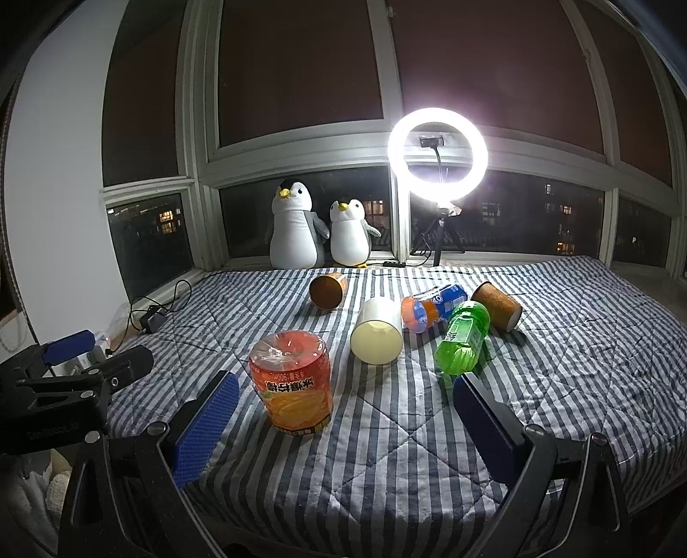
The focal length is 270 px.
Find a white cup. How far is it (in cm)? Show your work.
Pixel: (375, 338)
Edges: (353, 330), (401, 330)
Span in the image = 401 − 353 = 48 px
Actual span ≈ 6.8 cm
Distance from the camera = focal length × actual span / span in the image = 270 × 6.8 / 48 = 38.2 cm
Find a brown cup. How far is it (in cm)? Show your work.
Pixel: (327, 289)
Edges: (328, 274), (328, 310)
Span in the image = 310 − 274 = 36 px
Actual span ≈ 7.6 cm
Distance from the camera = focal length × actual span / span in the image = 270 × 7.6 / 36 = 57.0 cm
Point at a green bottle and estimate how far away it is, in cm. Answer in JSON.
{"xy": [456, 355], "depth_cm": 32.4}
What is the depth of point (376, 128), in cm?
68.8
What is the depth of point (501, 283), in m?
0.605
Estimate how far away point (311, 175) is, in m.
0.832
